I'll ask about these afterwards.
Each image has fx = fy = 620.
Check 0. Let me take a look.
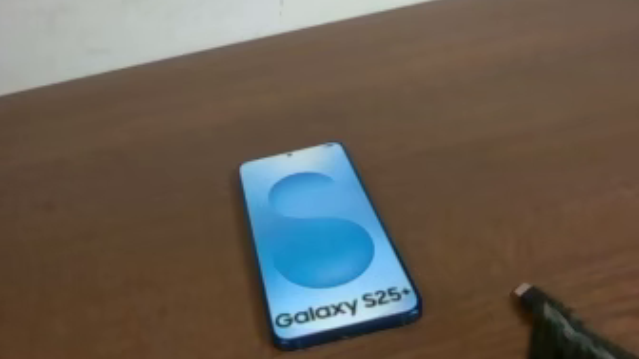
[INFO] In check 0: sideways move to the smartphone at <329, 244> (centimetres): 4.8 to the right
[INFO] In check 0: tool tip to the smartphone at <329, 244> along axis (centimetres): 20.9
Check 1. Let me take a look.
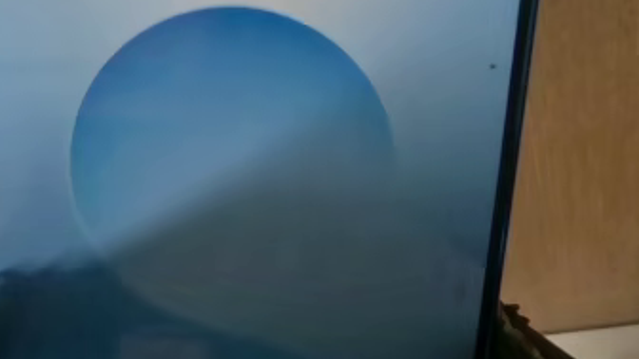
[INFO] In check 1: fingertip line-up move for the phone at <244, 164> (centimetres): 0.1 to the right, then 3.4 up
